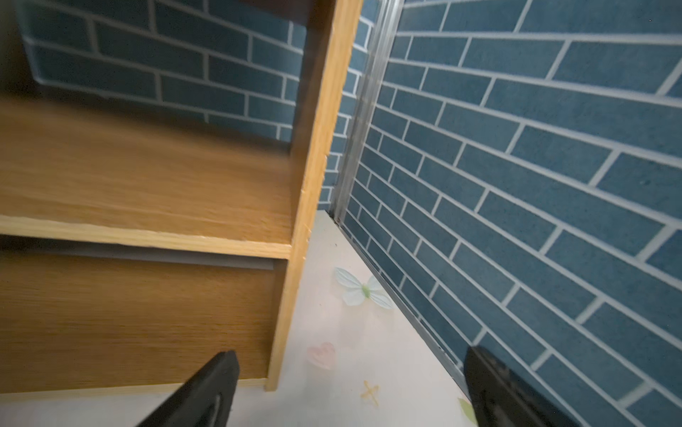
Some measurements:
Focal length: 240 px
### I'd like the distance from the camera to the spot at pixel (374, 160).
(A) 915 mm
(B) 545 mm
B

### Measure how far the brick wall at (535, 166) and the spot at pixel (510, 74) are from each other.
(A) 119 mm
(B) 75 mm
A

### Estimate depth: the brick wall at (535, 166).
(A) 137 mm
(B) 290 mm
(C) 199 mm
B

